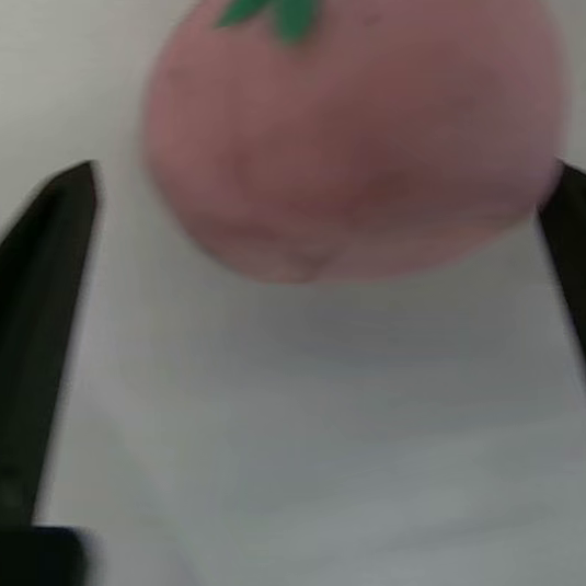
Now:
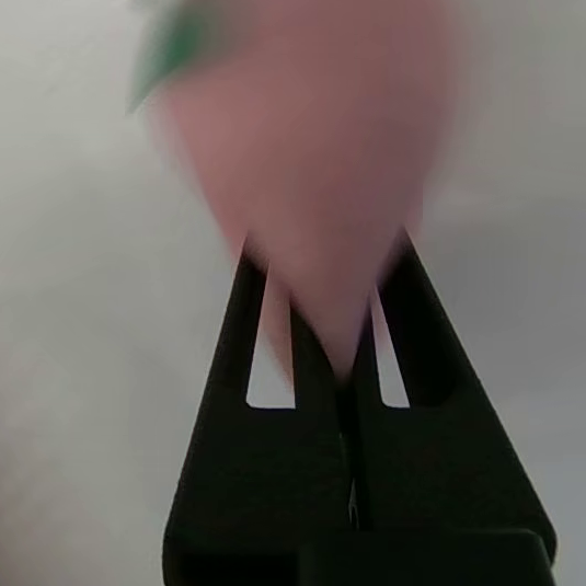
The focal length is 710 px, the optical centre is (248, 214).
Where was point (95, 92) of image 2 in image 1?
out of view
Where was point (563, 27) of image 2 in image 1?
out of view
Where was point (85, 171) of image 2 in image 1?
out of view
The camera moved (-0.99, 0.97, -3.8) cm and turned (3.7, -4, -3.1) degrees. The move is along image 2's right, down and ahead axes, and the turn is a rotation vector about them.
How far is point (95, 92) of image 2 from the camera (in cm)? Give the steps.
In image 1: out of view, so can't triangulate
Depth by eye ≈ 22.9 cm
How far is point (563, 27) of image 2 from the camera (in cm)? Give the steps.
In image 1: out of view, so can't triangulate
Depth by eye ≈ 20.3 cm
